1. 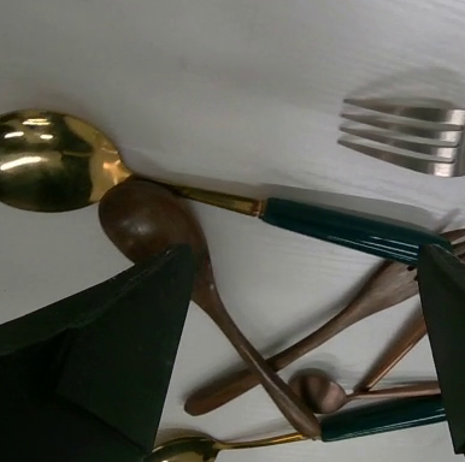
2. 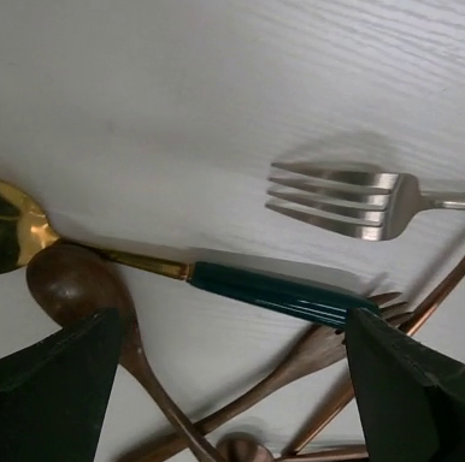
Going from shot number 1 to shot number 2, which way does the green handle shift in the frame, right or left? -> left
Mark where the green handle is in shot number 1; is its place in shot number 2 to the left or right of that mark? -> left
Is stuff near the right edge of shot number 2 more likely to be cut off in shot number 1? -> yes
